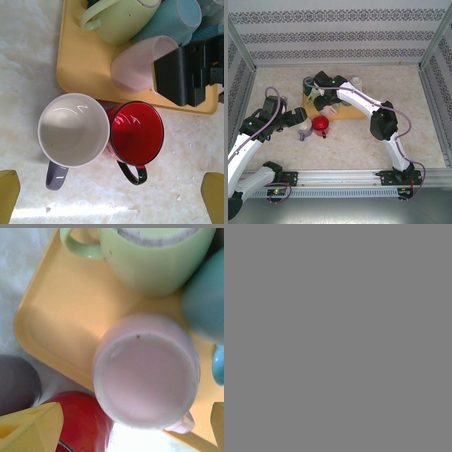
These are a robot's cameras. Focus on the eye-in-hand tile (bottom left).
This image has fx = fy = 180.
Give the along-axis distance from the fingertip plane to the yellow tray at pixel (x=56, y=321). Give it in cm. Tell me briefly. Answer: 11.9 cm.
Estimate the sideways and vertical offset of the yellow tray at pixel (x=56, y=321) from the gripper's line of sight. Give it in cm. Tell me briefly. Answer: 8.6 cm to the left and 0.6 cm up, then it's aligned.
